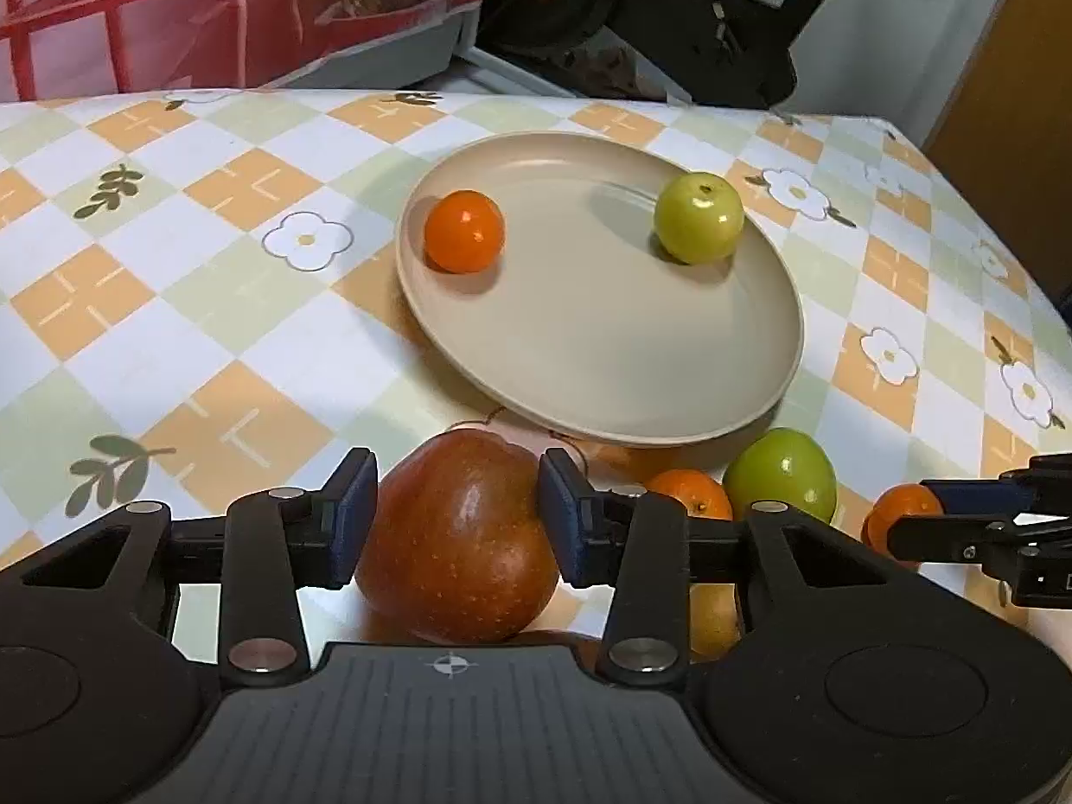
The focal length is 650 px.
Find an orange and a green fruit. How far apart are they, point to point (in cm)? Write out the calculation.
Orange: at (462, 237), depth: about 28.2 cm
Green fruit: at (784, 467), depth: about 20.5 cm
Offset in the image plane: about 14.4 cm
Depth offset = 28.2 - 20.5 = 7.7 cm
Straight-line distance = sqrt(offset in the image plane^2 + depth offset^2) = sqrt(14.4^2 + 7.7^2) = 16.3 cm
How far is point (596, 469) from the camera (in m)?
0.24
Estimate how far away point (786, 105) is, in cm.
131.8
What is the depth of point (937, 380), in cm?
29.9
